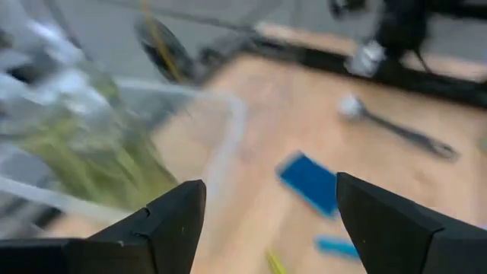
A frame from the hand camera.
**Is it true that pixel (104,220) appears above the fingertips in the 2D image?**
No.

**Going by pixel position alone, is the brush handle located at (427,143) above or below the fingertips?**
The brush handle located at (427,143) appears above the fingertips in the picture.

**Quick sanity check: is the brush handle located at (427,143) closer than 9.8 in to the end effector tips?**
No.

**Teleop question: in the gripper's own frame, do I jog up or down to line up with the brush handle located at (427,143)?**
Move the gripper down.

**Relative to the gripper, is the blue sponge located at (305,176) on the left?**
No.

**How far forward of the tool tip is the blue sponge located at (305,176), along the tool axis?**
That'd be 0.247 m.

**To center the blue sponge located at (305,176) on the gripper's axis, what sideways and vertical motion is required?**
It's 0.083 m right and 0.131 m down in the gripper's frame.

